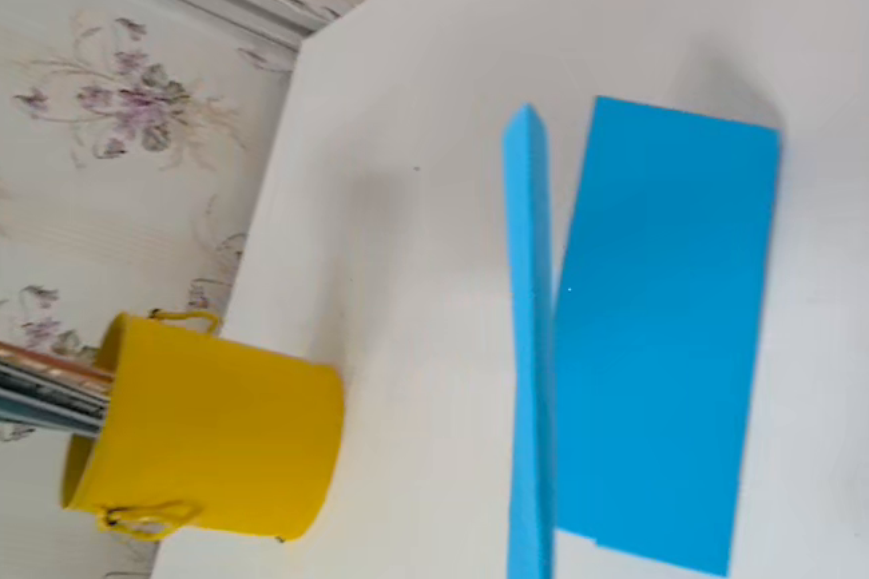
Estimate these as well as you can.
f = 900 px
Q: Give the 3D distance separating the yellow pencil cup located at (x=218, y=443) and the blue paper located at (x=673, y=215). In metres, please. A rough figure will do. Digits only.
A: 0.28
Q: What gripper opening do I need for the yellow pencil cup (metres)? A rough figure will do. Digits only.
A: 0.11
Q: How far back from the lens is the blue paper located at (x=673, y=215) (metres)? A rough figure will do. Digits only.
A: 0.26
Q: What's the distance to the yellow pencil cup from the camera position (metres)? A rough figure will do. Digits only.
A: 0.44
